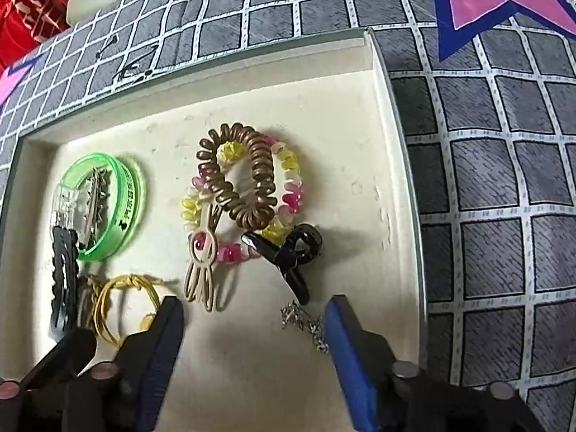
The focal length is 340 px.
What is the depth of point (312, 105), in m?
0.187
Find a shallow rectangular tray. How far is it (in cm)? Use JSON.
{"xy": [254, 400], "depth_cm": 15.7}
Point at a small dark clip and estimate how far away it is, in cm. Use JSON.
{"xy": [288, 256], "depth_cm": 15.1}
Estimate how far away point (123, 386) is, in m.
0.074
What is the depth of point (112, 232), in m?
0.201
